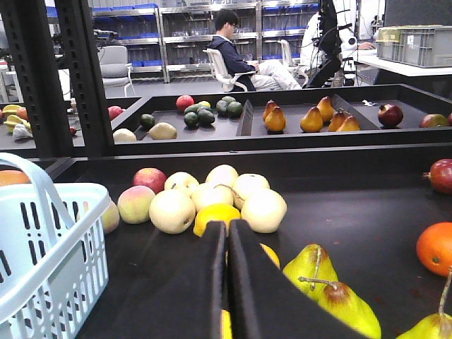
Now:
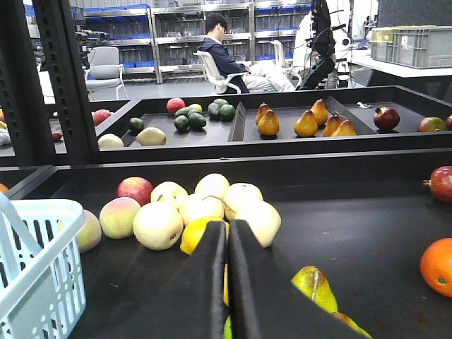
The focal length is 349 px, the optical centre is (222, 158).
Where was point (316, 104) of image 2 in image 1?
[322, 102]
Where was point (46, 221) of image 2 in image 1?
[74, 202]
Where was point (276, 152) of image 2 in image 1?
[283, 146]
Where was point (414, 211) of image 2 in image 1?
[414, 201]
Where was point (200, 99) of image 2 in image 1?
[209, 97]
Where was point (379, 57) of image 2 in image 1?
[385, 56]
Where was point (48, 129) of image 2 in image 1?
[67, 123]
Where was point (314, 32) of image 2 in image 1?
[321, 31]
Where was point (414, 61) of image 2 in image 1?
[420, 60]
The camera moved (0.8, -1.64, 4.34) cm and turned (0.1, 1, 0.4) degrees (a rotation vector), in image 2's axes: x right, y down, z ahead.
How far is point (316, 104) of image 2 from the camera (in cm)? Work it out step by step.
In image 1: (322, 102)
Lens distortion: small
Without the rotation = (322, 102) rotated by (-0.1, -1, -0.4) degrees = (315, 102)
Parallax in y = 102 - 104 = -2 px, too small to triangulate
Estimated depth ~ 124.6 cm
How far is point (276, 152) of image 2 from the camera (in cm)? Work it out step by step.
In image 1: (283, 146)
Lens distortion: small
Without the rotation = (283, 146) rotated by (-0.1, -1, -0.4) degrees = (277, 146)
Parallax in y = 146 - 152 = -6 px, too small to triangulate
Estimated depth ~ 91.6 cm
